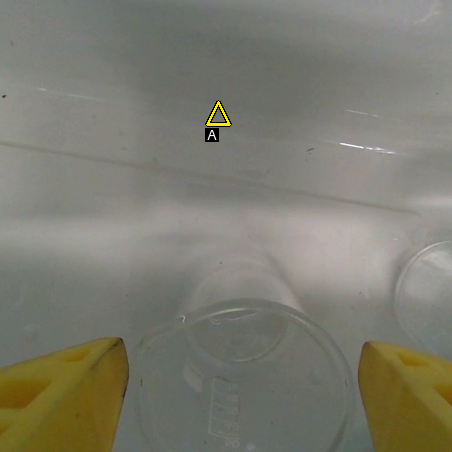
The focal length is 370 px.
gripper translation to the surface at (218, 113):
left by 0.009 m, up by 0.048 m, forward by 0.072 m
